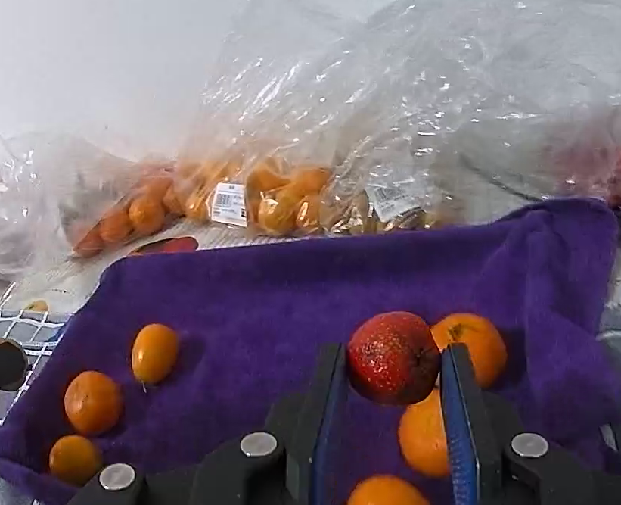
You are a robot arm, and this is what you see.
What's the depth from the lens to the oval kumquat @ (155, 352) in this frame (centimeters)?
Its depth is about 29.0 cm.
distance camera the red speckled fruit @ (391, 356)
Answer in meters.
Maybe 0.109 m.
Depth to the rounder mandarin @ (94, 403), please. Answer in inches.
It's 10.3 in away.
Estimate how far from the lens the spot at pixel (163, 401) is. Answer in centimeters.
I'd say 28.2 cm.
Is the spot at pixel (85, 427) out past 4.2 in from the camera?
Yes
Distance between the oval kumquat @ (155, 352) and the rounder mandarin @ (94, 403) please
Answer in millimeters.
roughly 54 mm
